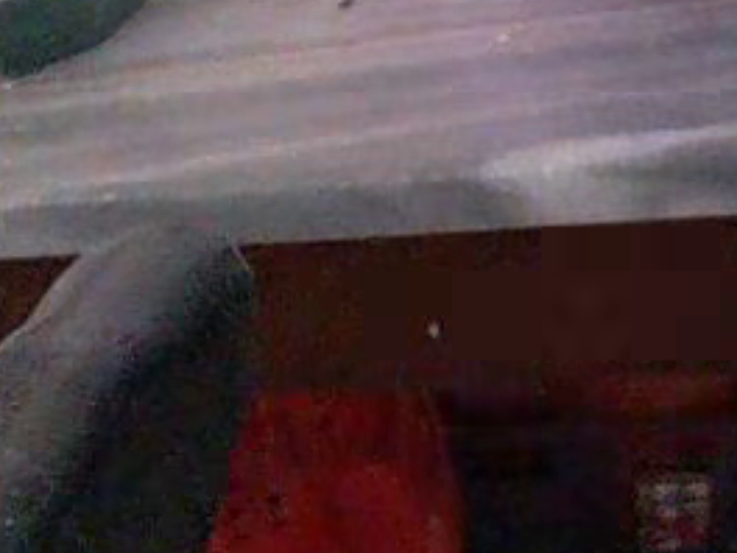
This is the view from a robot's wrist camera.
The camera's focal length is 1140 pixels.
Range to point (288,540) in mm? The depth is 572 millimetres.
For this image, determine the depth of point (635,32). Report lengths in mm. Looks like 292 millimetres.
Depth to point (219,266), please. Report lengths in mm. That's 95 millimetres.
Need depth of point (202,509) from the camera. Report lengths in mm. It's about 91 millimetres away.
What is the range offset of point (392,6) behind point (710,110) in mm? Depth difference is 85 millimetres.
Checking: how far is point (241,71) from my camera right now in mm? Approximately 318 millimetres.
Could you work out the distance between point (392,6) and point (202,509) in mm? Looks like 266 millimetres.
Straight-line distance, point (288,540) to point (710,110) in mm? Somewhere around 379 millimetres.
